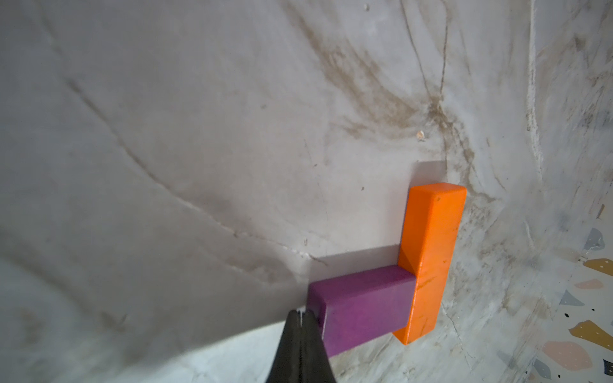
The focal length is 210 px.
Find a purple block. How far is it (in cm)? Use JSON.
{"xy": [360, 304], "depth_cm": 9.5}
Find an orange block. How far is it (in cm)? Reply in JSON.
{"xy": [435, 206], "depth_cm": 10.1}
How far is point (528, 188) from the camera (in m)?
0.183
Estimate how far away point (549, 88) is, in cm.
15.3
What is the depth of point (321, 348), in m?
0.071
